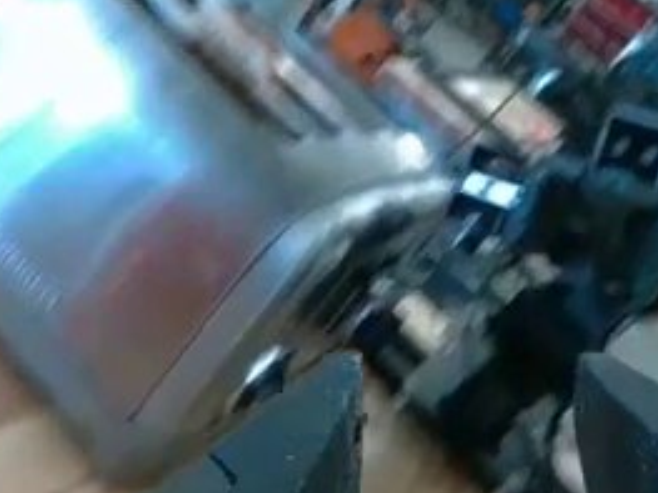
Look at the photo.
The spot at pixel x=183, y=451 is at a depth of 450 millimeters.
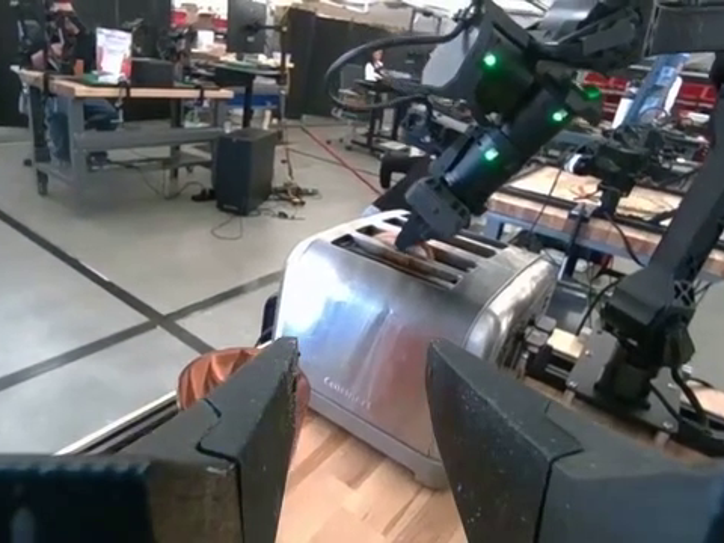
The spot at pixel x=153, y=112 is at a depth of 4132 millimeters.
